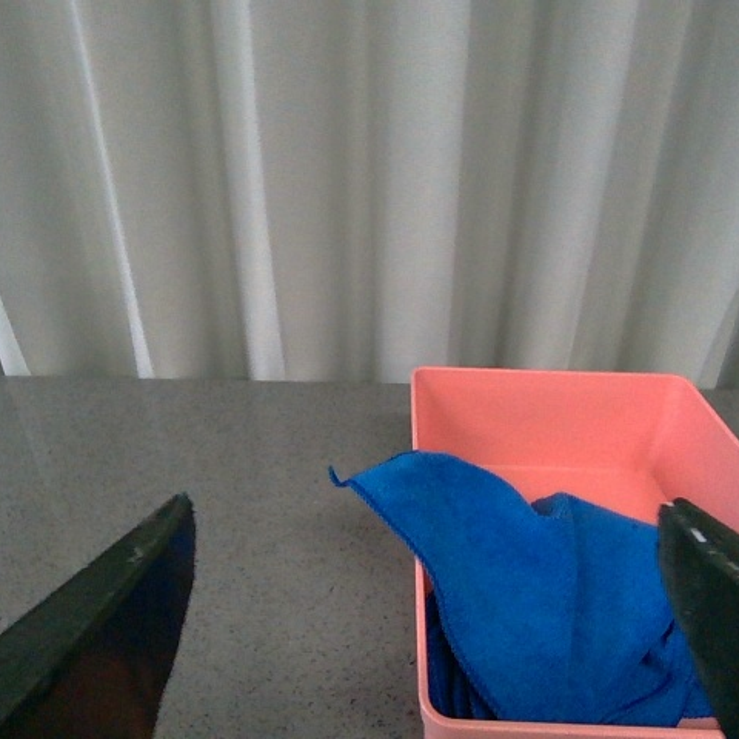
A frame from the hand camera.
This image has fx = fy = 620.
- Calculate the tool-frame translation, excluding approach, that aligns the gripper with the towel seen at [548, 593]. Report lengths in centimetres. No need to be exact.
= right 10, down 23
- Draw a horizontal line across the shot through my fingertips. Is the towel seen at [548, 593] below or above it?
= below
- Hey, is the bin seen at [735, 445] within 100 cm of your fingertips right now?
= yes
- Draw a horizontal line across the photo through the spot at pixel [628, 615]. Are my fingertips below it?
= no
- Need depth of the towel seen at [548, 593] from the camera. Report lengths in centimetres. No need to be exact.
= 37
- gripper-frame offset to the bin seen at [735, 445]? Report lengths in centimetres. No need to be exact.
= right 26, down 20, forward 28
